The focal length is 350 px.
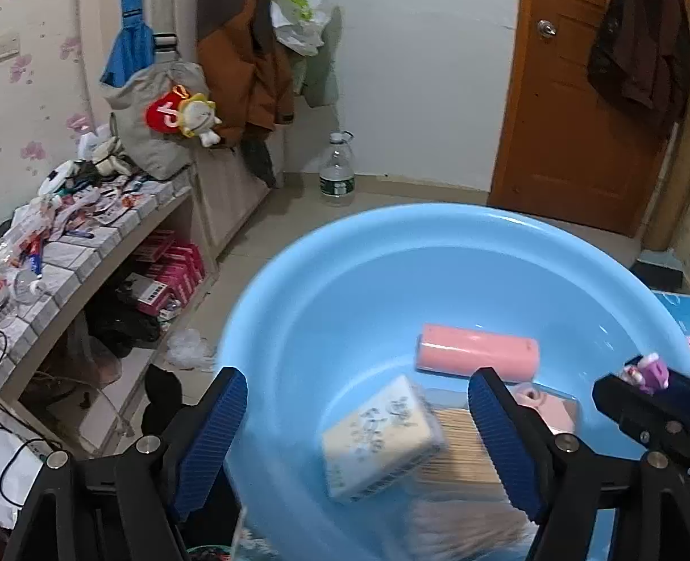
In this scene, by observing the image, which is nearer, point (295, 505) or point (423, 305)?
point (295, 505)

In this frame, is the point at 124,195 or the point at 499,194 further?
the point at 499,194

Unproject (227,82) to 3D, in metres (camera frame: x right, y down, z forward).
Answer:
(-0.309, -0.513, 0.767)

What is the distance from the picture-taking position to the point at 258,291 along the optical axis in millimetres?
174

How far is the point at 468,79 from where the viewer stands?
4.025ft

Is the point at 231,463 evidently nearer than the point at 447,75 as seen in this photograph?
Yes

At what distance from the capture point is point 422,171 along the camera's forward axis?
155.8 cm

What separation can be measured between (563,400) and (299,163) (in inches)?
65.37

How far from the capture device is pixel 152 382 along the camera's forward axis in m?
0.811

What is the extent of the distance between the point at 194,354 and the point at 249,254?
0.510 meters

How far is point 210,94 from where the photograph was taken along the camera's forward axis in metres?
0.778

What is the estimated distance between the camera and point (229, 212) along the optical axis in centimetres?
119.3

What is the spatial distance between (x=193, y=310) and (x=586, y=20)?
1.900 m

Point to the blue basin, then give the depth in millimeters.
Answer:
[336,292], 220 millimeters

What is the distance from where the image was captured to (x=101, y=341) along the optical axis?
0.764 m

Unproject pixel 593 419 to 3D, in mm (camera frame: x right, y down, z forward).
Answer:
(168, 96, 180)

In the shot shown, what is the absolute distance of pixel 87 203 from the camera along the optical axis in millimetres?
679

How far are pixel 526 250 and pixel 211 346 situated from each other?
3.059 feet
